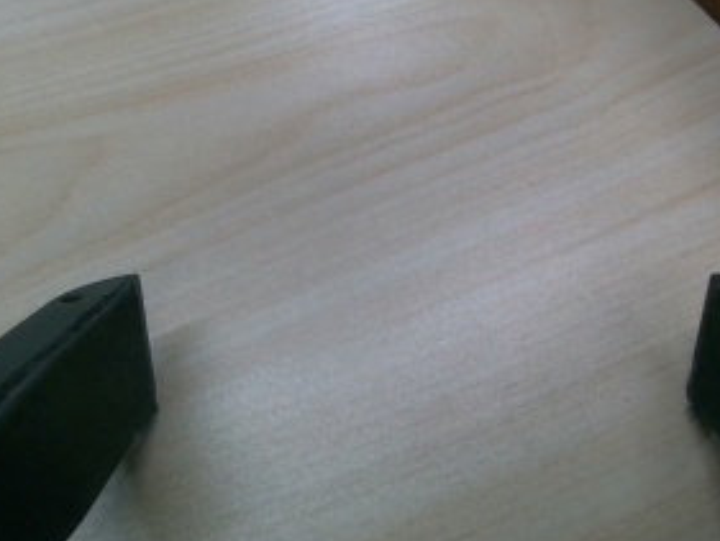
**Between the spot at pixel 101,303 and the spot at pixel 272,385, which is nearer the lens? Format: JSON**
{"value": "spot at pixel 101,303"}

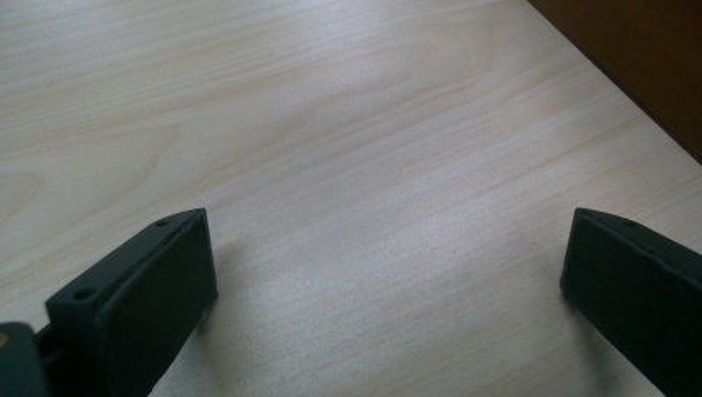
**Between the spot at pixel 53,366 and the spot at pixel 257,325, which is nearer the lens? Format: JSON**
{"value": "spot at pixel 53,366"}

